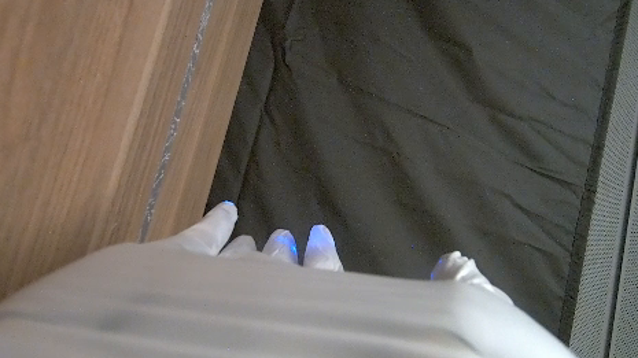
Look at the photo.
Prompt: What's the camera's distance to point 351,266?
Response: about 57.3 centimetres

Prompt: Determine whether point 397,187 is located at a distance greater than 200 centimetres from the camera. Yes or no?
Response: no

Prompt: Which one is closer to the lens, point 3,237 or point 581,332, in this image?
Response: point 3,237

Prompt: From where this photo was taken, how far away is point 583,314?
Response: about 72.2 centimetres

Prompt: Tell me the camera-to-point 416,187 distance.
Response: about 63.2 centimetres

